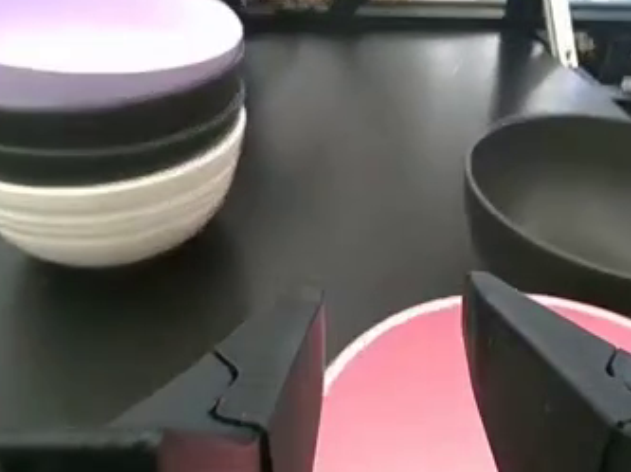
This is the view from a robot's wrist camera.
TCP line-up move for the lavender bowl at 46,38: Left by 17.3 centimetres, up by 2.3 centimetres
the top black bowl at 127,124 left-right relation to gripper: Left
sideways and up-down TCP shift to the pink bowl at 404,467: Right by 1.2 centimetres, down by 10.6 centimetres
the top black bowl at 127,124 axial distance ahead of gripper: 15.0 centimetres
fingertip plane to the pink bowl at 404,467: 7.2 centimetres
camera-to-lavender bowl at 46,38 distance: 33.7 centimetres
